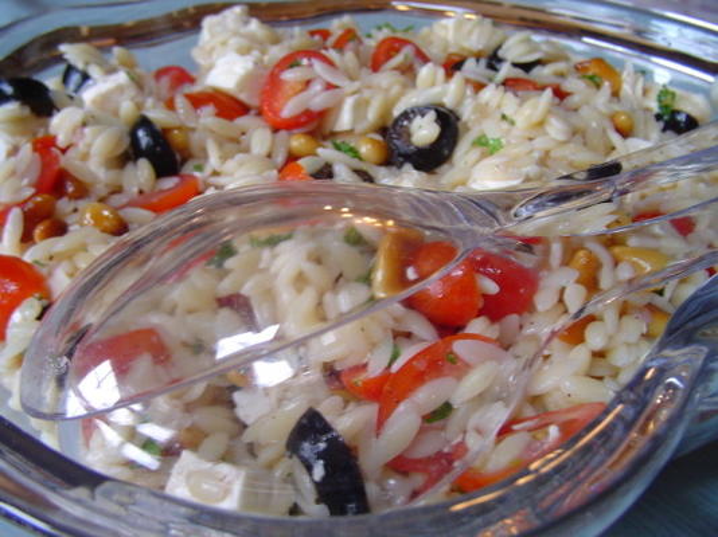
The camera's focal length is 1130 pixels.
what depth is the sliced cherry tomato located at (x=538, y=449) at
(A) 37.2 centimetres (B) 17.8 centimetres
(B)
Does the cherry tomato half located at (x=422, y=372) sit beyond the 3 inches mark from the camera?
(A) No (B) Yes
(B)
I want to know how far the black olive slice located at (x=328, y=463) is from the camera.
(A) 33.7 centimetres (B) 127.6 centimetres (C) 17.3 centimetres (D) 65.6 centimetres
(C)
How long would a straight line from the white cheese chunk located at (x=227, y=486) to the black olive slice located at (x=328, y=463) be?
1.6 centimetres
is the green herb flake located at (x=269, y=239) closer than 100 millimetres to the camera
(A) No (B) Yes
(A)
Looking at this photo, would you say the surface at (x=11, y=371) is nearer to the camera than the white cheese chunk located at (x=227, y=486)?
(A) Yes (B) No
(B)
